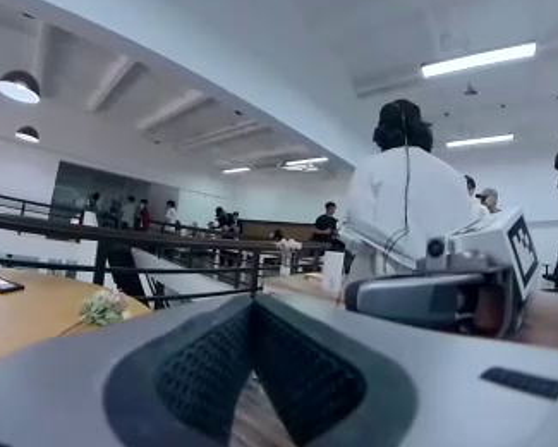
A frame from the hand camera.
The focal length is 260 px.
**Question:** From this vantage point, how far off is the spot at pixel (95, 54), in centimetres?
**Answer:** 275 cm

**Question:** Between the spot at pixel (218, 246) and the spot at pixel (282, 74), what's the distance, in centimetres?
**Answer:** 162 cm

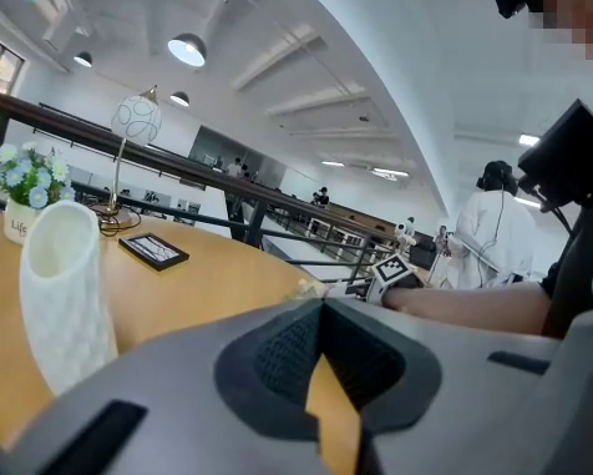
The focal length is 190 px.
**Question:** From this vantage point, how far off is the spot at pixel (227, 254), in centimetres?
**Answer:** 60 cm

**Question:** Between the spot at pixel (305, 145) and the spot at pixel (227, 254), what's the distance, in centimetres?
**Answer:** 552 cm

